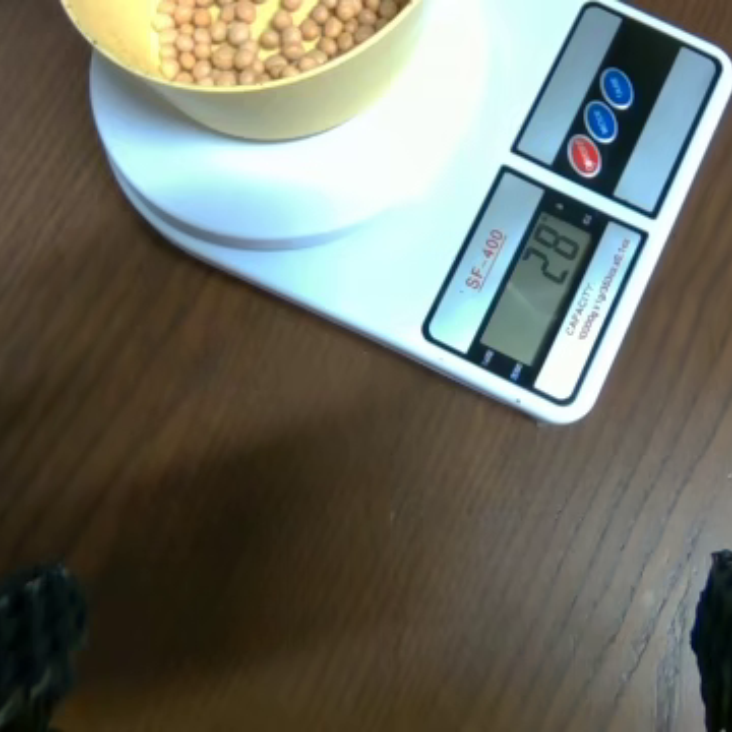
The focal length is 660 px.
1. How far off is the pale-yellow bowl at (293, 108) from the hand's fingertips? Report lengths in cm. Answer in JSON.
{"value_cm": 15.0}
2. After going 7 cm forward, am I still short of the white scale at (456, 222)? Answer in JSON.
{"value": true}
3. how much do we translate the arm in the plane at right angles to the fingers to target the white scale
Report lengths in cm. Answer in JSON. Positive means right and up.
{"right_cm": 2.1, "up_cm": 1.7}
